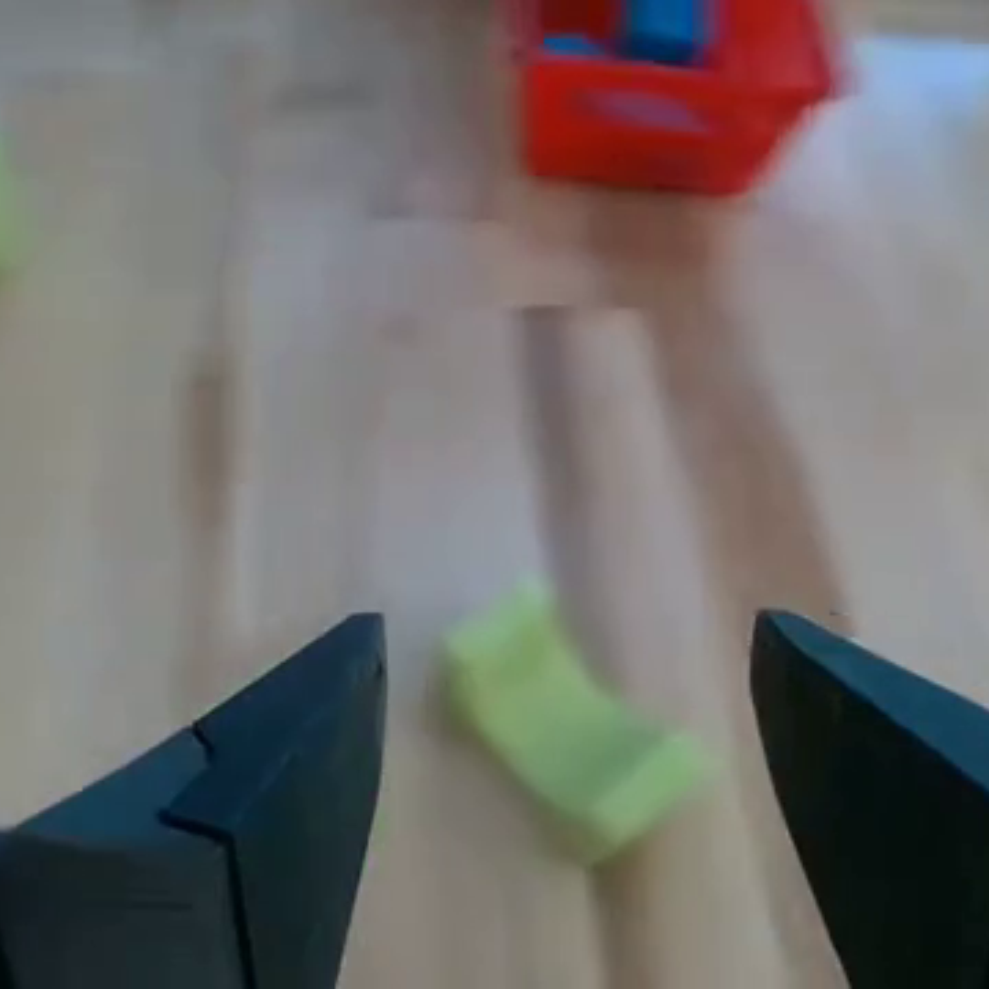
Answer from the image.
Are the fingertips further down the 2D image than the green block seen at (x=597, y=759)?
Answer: No.
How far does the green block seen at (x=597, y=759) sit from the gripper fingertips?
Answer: I'd put it at 0.113 meters.
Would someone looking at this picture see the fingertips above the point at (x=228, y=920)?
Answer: Yes.
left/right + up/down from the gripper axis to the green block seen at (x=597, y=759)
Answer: It's 0.014 meters to the right and 0.078 meters down.
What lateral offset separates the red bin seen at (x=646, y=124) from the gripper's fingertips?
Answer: From here, 0.041 meters to the right.
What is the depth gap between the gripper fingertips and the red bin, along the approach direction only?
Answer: Still 0.238 meters.
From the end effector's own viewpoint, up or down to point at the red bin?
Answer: In the picture, up.
